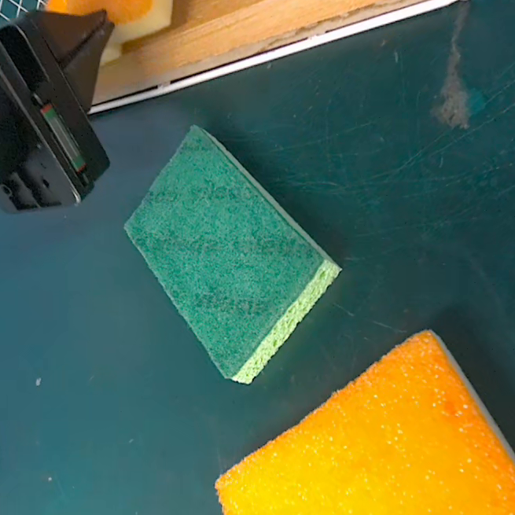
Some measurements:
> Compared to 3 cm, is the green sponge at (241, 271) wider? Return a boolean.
true
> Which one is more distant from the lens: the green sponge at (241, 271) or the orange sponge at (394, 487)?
My answer is the green sponge.
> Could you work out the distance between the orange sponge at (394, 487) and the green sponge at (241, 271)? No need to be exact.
My estimate is 11 cm.
